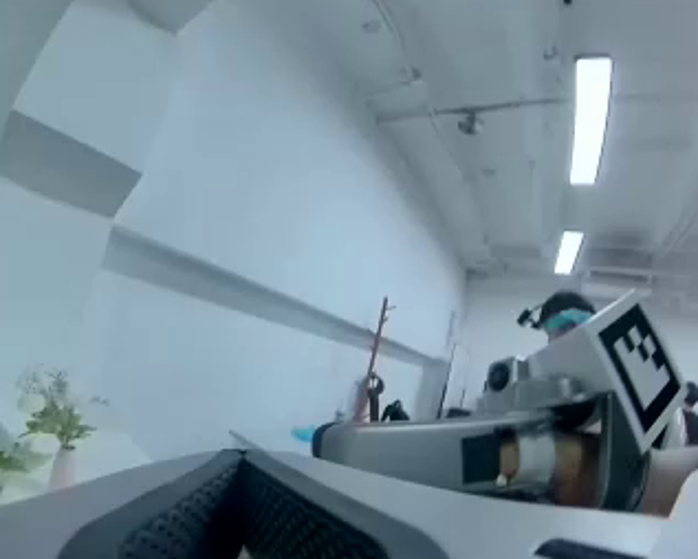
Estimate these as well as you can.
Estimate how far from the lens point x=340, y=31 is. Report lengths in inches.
Estimated at 70.9in.
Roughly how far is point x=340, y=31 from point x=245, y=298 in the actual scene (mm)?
It comes to 1685mm.
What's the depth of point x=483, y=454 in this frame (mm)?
Estimated at 125mm.
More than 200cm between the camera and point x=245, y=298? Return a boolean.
False
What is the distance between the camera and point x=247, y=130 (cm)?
Estimated at 138.4cm.
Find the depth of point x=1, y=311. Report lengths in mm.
566mm.
